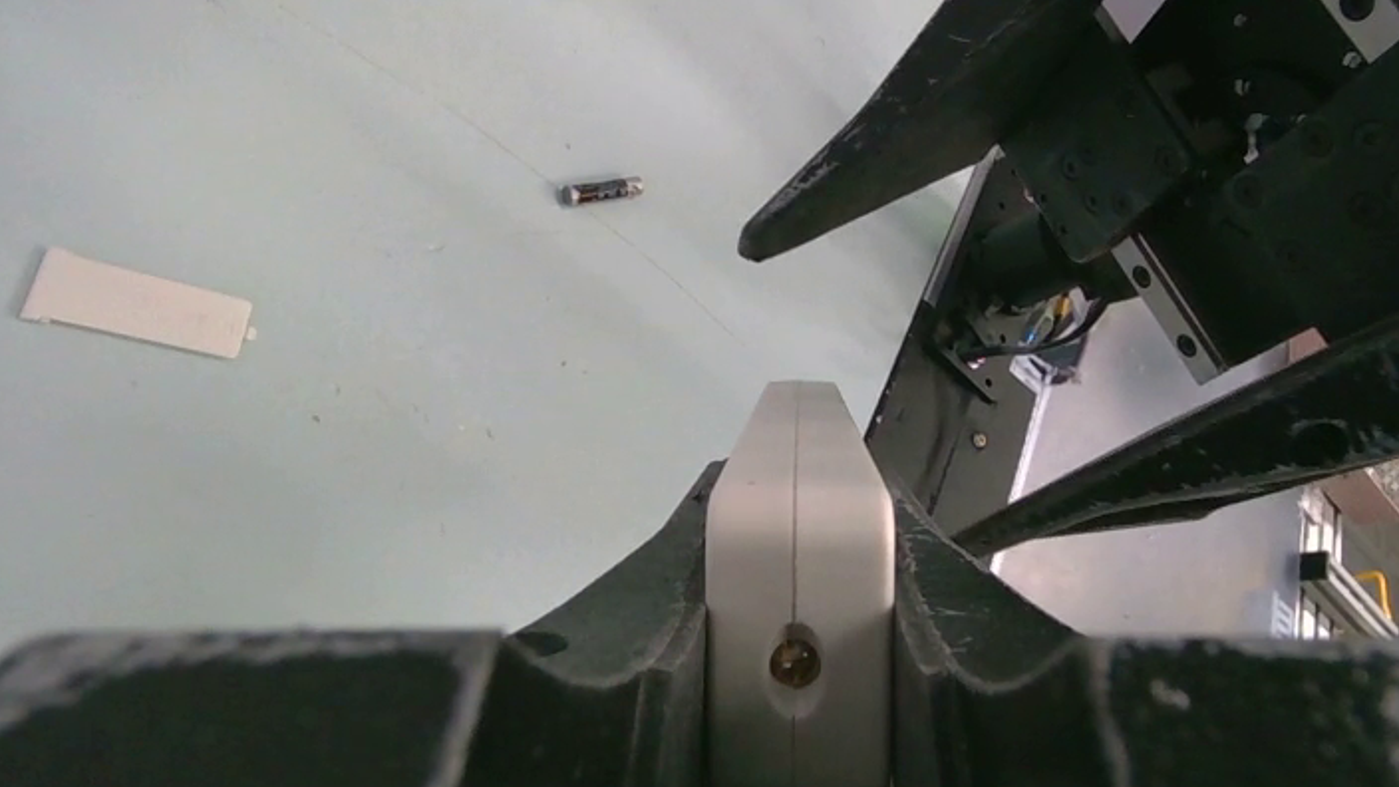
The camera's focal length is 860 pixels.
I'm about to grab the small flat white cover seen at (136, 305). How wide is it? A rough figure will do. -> Around 1 inch across.
